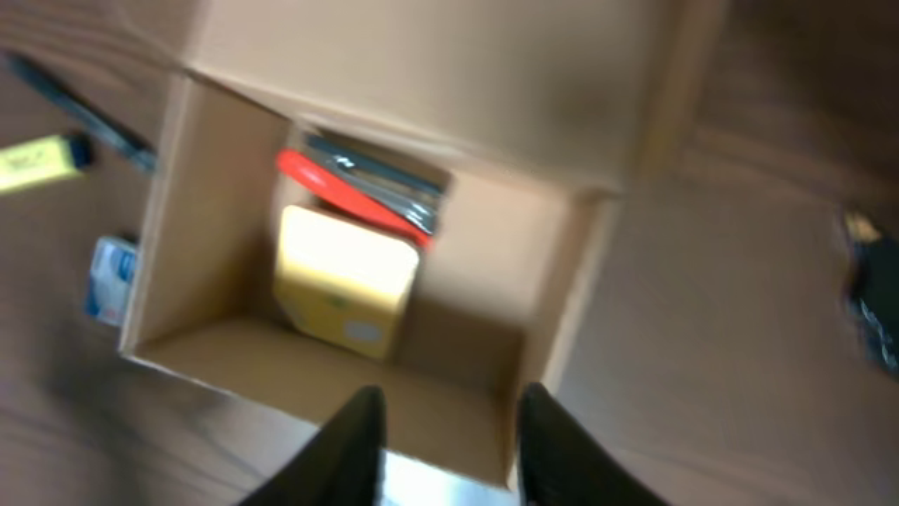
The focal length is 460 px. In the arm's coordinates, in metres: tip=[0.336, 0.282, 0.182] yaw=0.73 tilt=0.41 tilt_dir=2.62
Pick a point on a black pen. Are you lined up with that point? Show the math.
Black pen: at (104, 127)
Spot straight below the gripper: (487, 296)
Offset right in the image ≈ -0.258 m
Offset up in the image ≈ 0.107 m
Image right, in the arm's axes = (cos(yaw), sin(yaw)) = (cos(0.73), sin(0.73)) = (0.745, 0.667)
Image up, in the arm's axes = (-sin(yaw), cos(yaw)) = (-0.667, 0.745)
Move = offset right * image right + offset up * image up = -0.258 * (0.745, 0.667) + 0.107 * (-0.667, 0.745) = (-0.264, -0.092) m
Target = tip + move = (0.336, 0.282) + (-0.264, -0.092) = (0.072, 0.190) m
Distance to move = sqrt((-0.264)^2 + (-0.092)^2) = 0.280 m
Lined up (within 0.02 m)? 0.280 >= 0.02, so no
